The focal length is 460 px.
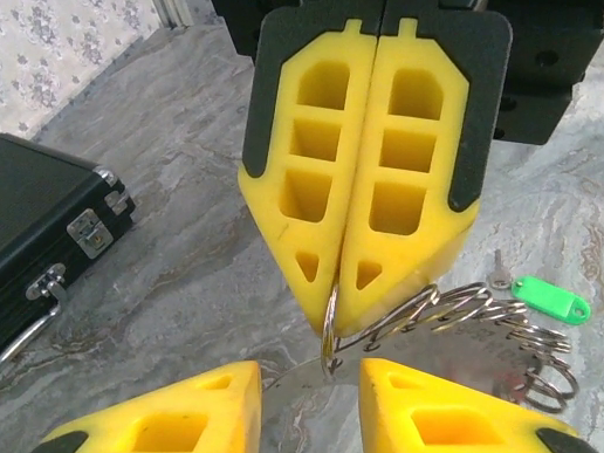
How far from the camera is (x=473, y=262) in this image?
341 millimetres

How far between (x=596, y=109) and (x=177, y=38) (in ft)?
1.99

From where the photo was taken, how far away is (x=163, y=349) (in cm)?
34.2

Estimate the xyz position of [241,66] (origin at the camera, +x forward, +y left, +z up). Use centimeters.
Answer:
(62.5, 8.3, 22.0)

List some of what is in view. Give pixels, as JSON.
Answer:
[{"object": "thin wire keyring", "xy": [329, 336]}]

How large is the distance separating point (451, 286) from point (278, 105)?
0.27 meters

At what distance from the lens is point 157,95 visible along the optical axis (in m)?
0.61

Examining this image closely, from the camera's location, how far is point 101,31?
70.5 cm

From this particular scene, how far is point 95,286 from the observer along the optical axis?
399 mm

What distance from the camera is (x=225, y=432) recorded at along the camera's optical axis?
6.6 centimetres

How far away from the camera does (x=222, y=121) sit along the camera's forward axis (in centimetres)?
53.9

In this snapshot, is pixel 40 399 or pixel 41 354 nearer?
pixel 40 399

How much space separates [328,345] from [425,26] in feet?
0.23

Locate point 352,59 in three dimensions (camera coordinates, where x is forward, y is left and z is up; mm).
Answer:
(96, -11, 35)

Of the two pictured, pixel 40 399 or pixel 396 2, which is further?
pixel 40 399

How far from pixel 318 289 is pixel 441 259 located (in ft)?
0.09

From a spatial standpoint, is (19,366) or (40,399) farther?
(19,366)

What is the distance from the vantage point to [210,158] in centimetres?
49.3
